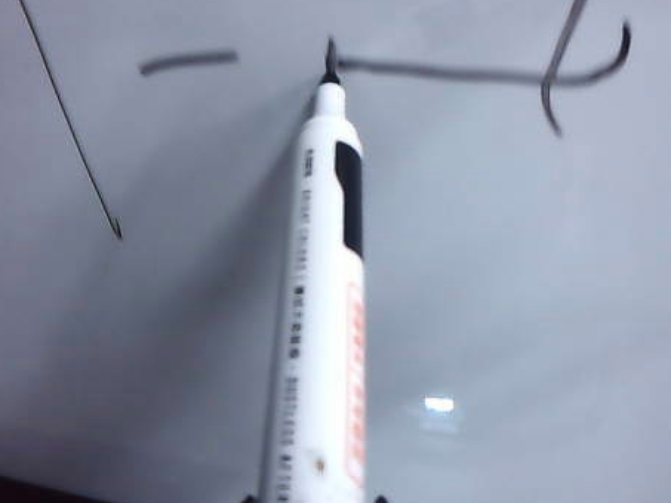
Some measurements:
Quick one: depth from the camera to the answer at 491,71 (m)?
approx. 0.148 m

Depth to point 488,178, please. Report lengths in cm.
approx. 16.8 cm

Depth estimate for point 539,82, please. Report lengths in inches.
approx. 5.8 in

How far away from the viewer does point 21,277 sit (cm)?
approx. 27.1 cm

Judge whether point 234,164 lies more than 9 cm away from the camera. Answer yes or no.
yes

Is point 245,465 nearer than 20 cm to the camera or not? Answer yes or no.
no

